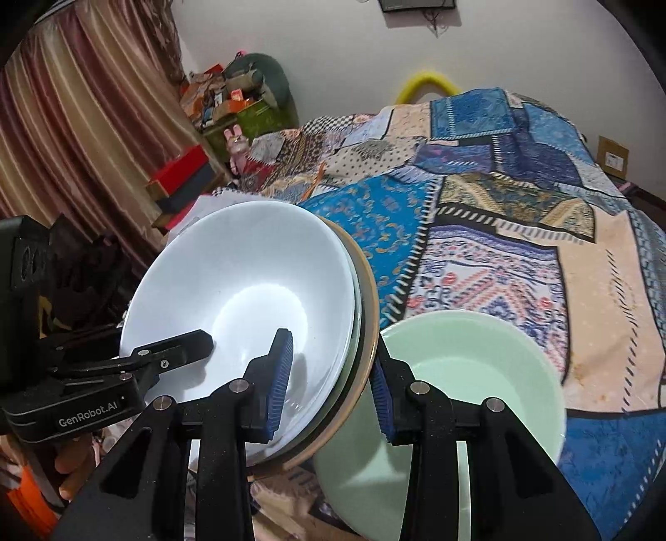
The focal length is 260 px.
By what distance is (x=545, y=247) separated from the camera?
0.703ft

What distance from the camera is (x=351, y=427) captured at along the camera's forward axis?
166 millimetres

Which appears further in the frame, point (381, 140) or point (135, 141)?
point (135, 141)

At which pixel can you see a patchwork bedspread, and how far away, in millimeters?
[500, 233], 247 millimeters

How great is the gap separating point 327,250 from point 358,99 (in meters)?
1.63

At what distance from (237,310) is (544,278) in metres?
0.29

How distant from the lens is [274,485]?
0.16m

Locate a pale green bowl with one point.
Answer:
[458, 395]

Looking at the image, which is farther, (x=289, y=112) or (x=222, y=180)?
(x=289, y=112)

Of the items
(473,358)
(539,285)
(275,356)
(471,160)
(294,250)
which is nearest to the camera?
(275,356)

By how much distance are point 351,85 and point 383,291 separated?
1.55 m

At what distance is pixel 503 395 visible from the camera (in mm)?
145

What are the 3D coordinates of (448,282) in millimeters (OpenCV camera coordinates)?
(116, 5, 225)

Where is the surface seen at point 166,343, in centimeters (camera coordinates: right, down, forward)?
(-9.5, 4.0, 12.9)

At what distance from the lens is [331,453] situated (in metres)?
0.15

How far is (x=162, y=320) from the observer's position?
5.92 inches

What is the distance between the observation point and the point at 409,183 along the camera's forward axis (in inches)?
14.16

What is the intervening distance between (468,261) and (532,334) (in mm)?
102

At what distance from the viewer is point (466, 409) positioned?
6.7 centimetres
